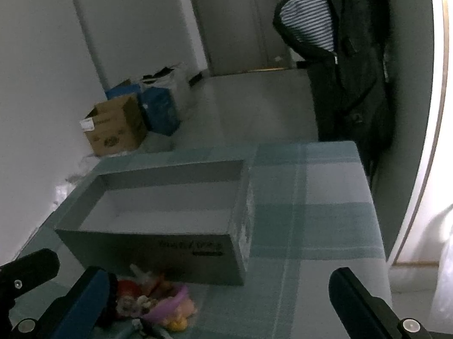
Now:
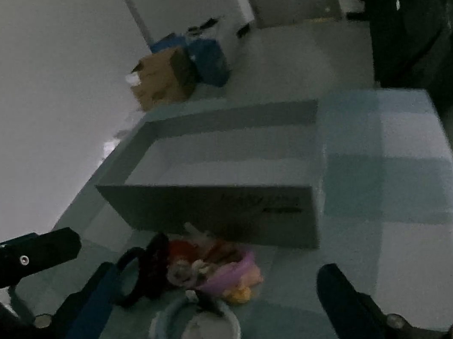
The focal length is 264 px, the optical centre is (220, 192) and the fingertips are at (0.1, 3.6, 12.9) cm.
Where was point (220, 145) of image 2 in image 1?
[161, 198]
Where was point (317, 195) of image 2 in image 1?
[238, 241]
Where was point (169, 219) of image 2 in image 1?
[117, 260]
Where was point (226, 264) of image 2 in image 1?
[165, 298]
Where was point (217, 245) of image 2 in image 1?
[157, 284]
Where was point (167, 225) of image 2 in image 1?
[116, 265]
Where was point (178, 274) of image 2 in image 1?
[126, 307]
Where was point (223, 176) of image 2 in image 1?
[164, 225]
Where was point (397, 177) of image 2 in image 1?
[317, 221]
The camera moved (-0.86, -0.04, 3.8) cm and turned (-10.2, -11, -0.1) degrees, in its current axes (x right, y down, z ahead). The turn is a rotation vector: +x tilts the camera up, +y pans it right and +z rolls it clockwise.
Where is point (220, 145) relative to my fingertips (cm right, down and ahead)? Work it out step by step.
Same point in image 1: (161, 198)
Lens distortion: small
With the camera's turn undone = (161, 198) rotated by (10.2, 11, 0.1) degrees = (212, 151)
Shift in x = 212 - 220 = -8 px, too small to triangulate
Estimated depth: about 25.6 cm
Right of the camera = (x - centre x) * depth / focal length = (220 - 220) * 25.6 / 264 = 0.0 cm
Down from the camera = (y - centre y) * depth / focal length = (145 - 192) * 25.6 / 264 = -4.6 cm
Offset = (right, down, depth) - fingertips = (0.0, -4.6, 25.6) - (0.1, 3.6, 12.9) = (-0.1, -8.2, 12.7) cm
Between the fingers? no
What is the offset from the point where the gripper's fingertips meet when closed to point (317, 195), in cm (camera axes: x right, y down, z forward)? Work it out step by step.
Same point in image 1: (238, 241)
Lens distortion: too large to triangulate
Estimated depth: about 14.4 cm
Right of the camera: about 5.6 cm
Down from the camera: about 0.1 cm
Offset = (right, down, depth) - fingertips = (5.6, 0.1, 14.4) - (0.1, 3.6, 12.9) = (5.5, -3.5, 1.5) cm
Between the fingers? no
